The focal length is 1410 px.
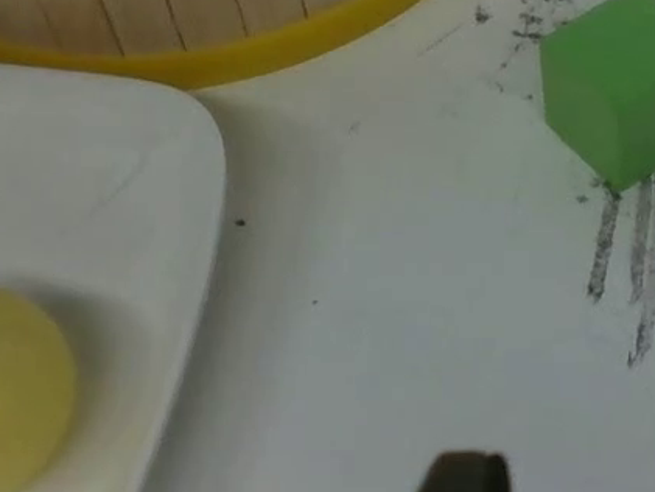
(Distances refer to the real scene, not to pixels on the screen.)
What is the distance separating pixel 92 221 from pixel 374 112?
0.08 metres

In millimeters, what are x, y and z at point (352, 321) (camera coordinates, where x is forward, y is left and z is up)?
(365, -6, -19)

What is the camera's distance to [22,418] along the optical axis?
32.5 cm

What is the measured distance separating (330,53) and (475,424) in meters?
0.14

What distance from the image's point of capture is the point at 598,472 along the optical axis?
327 millimetres

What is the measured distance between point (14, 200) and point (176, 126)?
0.05 metres

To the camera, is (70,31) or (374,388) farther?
(70,31)

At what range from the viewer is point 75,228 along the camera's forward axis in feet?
1.28

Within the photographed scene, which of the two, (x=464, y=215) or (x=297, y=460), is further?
(x=464, y=215)

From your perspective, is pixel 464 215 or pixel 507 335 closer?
pixel 507 335

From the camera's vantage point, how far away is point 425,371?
13.89 inches

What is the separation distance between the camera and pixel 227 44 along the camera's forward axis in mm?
413

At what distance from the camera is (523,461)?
13.09 inches

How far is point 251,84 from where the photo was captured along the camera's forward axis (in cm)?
42.3

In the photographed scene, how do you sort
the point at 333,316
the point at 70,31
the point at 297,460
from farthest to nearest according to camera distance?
the point at 70,31
the point at 333,316
the point at 297,460

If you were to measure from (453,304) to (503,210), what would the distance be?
0.107ft

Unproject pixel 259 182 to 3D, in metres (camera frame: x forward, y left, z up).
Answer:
(0.399, 0.019, 0.018)

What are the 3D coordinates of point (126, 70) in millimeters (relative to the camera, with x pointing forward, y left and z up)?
(421, 57, 51)

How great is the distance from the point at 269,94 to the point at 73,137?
5.7 cm

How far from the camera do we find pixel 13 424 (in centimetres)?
32.3

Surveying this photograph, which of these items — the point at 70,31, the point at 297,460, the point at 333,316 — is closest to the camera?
the point at 297,460

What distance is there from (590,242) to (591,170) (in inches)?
0.97

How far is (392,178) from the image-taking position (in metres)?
0.39
